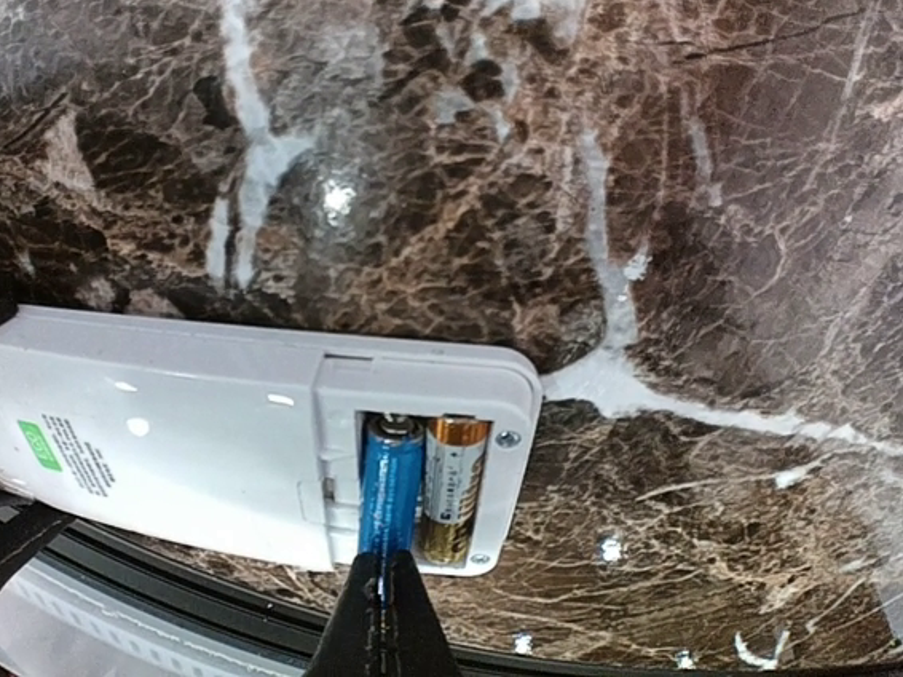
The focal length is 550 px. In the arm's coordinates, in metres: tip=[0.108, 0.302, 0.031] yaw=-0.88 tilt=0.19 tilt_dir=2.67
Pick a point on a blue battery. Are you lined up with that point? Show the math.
Blue battery: at (393, 487)
Where the gripper would land: (400, 489)
Offset right in the image ~ 0.002 m
Offset up in the image ~ 0.019 m
Image right, in the arm's axes = (cos(yaw), sin(yaw)) = (cos(-0.88), sin(-0.88)) = (0.637, -0.771)
Image up, in the arm's axes = (-sin(yaw), cos(yaw)) = (0.771, 0.637)
Move = offset right * image right + offset up * image up = 0.002 * (0.637, -0.771) + 0.019 * (0.771, 0.637) = (0.016, 0.011) m
Goal = tip + move = (0.108, 0.302) + (0.016, 0.011) = (0.124, 0.313) m
Length of the move = sqrt(0.016**2 + 0.011**2) = 0.019 m
Lined up (within 0.02 m)? 0.019 < 0.02, so yes
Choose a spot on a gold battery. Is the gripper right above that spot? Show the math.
Gold battery: at (455, 487)
Where the gripper would land: (400, 489)
Offset right in the image ~ 0.012 m
Offset up in the image ~ 0.019 m
Image right, in the arm's axes = (cos(yaw), sin(yaw)) = (cos(-0.88), sin(-0.88)) = (0.637, -0.771)
Image up, in the arm's axes = (-sin(yaw), cos(yaw)) = (0.771, 0.637)
Move = offset right * image right + offset up * image up = 0.012 * (0.637, -0.771) + 0.019 * (0.771, 0.637) = (0.022, 0.003) m
Goal = tip + move = (0.108, 0.302) + (0.022, 0.003) = (0.130, 0.305) m
Length of the move = sqrt(0.022**2 + 0.003**2) = 0.022 m
Lined up (within 0.02 m)? 0.022 >= 0.02, so no
